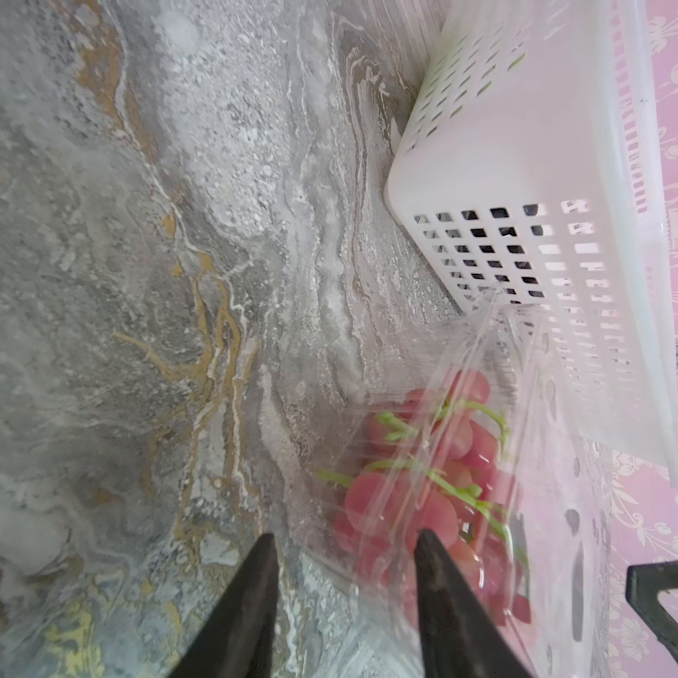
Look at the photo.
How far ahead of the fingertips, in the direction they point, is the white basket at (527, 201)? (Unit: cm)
8.5
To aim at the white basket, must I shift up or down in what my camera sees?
up
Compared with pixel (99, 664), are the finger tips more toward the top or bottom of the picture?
top
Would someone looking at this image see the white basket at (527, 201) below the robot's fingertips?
no
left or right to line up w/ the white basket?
right
